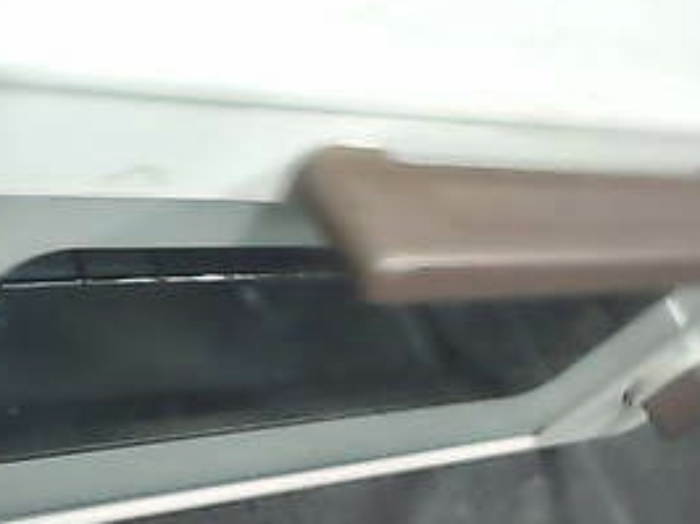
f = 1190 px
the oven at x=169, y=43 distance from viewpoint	0.171 metres
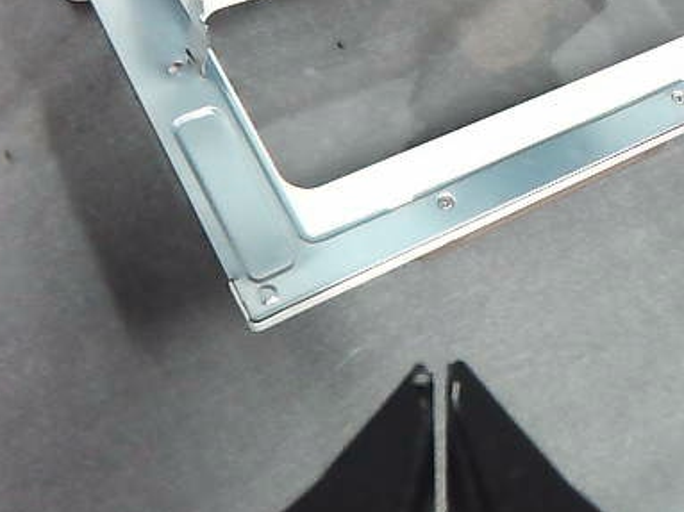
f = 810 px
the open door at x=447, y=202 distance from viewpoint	0.308 metres
